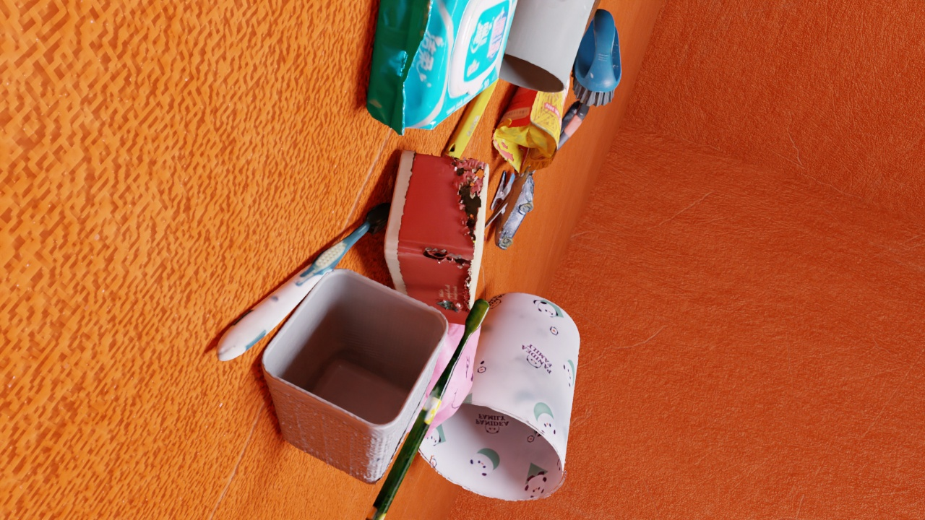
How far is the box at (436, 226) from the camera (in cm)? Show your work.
Edges: (475, 159), (447, 320)
Real size across the line of sight ≈ 12.9 cm
Size in the image = sqrt((475 - 447)^2 + (320 - 159)^2) = 163 px
Focal length ≈ 660 px
Depth = focal length * real size / size in the image = 660 * 12.9 / 163 = 52.2 cm
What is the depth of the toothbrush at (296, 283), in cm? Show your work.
Edges: (217, 356), (388, 214)
Real size across the line of sight ≈ 13.6 cm
Size in the image = sqrt((388 - 217)^2 + (356 - 214)^2) = 222 px
Depth = focal length * real size / size in the image = 660 * 13.6 / 222 = 40.4 cm
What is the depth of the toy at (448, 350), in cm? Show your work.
Edges: (482, 300), (438, 425)
Real size across the line of sight ≈ 15.4 cm
Size in the image = sqrt((482 - 438)^2 + (425 - 300)^2) = 133 px
Depth = focal length * real size / size in the image = 660 * 15.4 / 133 = 76.4 cm
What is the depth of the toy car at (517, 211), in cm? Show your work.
Edges: (531, 173), (499, 248)
Real size across the line of sight ≈ 11.4 cm
Size in the image = sqrt((531 - 499)^2 + (248 - 173)^2) = 82 px
Depth = focal length * real size / size in the image = 660 * 11.4 / 82 = 91.8 cm
